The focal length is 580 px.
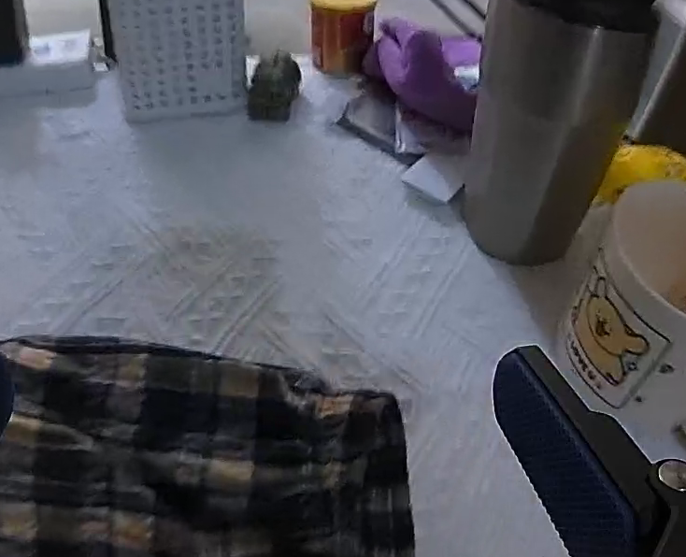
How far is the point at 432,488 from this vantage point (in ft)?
0.766

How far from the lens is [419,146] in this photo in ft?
1.241

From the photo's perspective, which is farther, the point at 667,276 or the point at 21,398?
the point at 667,276

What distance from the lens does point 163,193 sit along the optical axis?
34.5cm

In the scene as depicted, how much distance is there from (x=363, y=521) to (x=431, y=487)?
0.054 metres

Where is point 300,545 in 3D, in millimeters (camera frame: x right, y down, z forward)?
(-12, 98, 194)

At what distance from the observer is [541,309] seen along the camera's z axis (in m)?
0.303

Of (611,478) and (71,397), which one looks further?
(71,397)

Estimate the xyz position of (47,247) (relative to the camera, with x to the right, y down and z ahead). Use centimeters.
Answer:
(-17.2, -1.4, 30.5)

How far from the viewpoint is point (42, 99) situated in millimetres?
409

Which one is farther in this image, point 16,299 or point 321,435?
point 16,299

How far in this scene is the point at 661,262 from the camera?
10.65 inches

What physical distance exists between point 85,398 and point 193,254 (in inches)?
4.54

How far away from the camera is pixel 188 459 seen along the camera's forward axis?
0.213 m

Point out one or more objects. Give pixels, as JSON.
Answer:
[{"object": "mug", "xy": [680, 303]}]

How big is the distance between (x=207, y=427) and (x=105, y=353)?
0.056 metres

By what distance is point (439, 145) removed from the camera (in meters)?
0.379

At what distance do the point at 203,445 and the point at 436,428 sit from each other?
103mm
